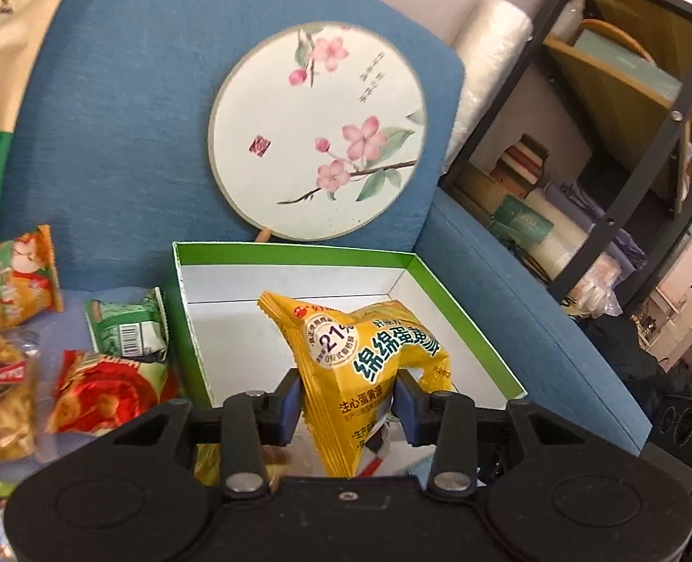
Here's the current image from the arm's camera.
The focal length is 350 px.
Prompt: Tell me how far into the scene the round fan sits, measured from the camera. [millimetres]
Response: 278 millimeters

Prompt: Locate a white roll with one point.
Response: x=486, y=61

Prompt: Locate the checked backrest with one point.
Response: Checked backrest not found

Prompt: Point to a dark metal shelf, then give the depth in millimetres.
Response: x=623, y=127, 475 millimeters

